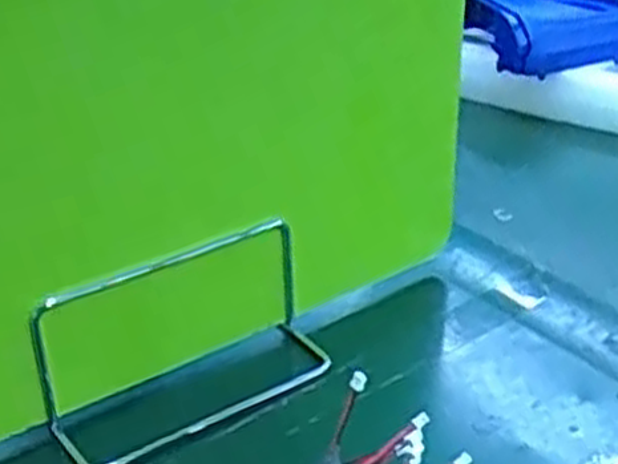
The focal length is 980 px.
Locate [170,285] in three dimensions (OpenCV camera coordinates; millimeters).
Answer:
(-78, 30, 552)

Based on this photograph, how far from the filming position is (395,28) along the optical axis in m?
0.459

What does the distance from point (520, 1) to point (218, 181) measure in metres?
0.388

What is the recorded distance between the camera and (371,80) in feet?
1.574

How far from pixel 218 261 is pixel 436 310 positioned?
0.139 meters

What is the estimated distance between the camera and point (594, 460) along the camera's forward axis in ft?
1.560

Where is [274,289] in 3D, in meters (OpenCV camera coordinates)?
(-0.021, 0.034, 0.588)

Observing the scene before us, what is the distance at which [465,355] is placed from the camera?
1.771 feet

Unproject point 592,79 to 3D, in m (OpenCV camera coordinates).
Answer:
(0.232, -0.125, 0.794)

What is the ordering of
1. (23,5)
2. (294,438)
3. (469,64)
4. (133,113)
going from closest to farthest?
(23,5)
(133,113)
(294,438)
(469,64)

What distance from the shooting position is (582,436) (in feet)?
1.602

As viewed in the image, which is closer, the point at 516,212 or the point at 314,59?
the point at 314,59

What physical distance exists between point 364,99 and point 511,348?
6.60 inches

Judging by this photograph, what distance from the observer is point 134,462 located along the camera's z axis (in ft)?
1.569

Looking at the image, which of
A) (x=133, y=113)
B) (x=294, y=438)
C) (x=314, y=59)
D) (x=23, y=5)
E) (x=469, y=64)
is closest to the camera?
(x=23, y=5)

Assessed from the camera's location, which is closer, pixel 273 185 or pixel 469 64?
pixel 273 185

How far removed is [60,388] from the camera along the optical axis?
23.47 inches

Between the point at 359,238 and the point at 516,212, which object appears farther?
the point at 516,212

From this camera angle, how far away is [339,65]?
0.447 meters

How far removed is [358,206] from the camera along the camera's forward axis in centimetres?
58.2

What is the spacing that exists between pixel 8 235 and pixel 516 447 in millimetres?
267

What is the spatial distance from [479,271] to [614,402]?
129 millimetres

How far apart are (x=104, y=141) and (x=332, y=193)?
0.600ft
